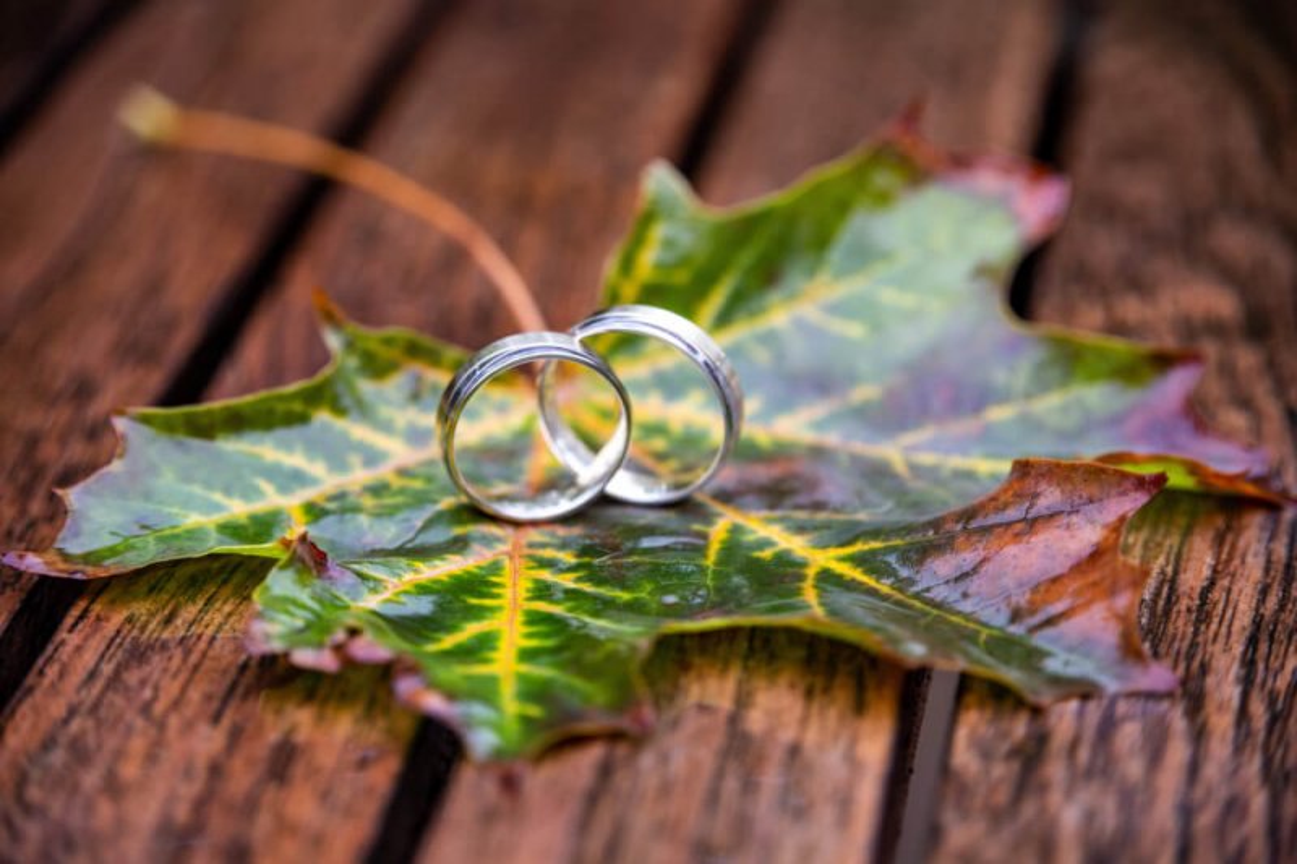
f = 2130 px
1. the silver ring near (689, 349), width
21mm
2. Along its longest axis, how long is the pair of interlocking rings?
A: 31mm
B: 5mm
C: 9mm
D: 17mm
A: 31mm
